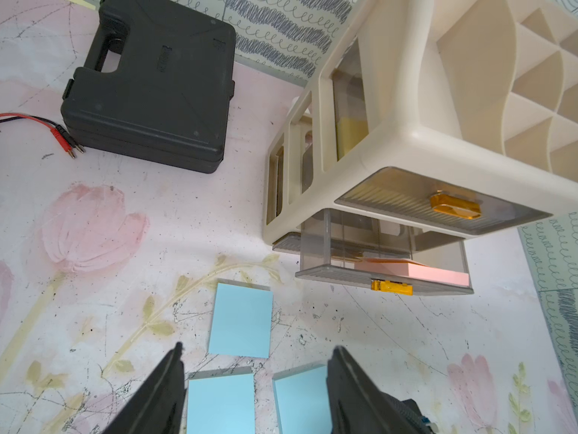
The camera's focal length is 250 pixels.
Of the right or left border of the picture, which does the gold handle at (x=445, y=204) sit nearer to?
right
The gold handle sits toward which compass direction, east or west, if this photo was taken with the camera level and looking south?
west
